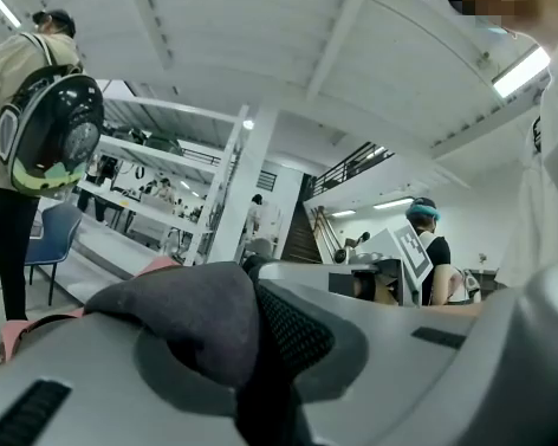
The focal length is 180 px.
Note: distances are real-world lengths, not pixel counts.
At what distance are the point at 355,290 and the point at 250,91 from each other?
231.6 cm

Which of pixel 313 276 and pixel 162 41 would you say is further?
pixel 162 41

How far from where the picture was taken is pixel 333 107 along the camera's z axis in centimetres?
192.2

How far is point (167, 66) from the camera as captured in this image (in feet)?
4.823

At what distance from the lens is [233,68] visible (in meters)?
1.646

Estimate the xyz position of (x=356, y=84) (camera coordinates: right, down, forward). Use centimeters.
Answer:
(93.1, -148.0, 160.0)

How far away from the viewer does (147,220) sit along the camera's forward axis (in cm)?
183.1

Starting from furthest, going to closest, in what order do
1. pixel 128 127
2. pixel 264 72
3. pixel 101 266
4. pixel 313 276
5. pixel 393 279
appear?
pixel 264 72 → pixel 101 266 → pixel 128 127 → pixel 393 279 → pixel 313 276

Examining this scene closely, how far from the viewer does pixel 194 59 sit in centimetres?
151.0

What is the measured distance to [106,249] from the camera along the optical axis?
0.975m

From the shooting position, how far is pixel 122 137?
115.0cm

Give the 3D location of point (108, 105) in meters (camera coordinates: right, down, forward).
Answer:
(-1.734, -1.168, 1.071)

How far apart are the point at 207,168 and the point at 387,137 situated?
91.48 inches

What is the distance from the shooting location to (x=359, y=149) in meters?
4.625

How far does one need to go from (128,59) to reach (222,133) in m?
2.237

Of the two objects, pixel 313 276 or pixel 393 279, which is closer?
pixel 313 276

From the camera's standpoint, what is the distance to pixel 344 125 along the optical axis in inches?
78.46

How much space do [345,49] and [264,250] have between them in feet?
9.587

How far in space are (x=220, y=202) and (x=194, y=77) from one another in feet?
5.590

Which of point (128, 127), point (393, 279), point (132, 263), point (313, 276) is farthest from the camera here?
point (128, 127)

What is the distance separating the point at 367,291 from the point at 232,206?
1.530 m

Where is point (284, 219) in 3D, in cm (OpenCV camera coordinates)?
(12.5, -7.8, 412.0)

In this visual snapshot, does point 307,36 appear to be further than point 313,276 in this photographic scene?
Yes
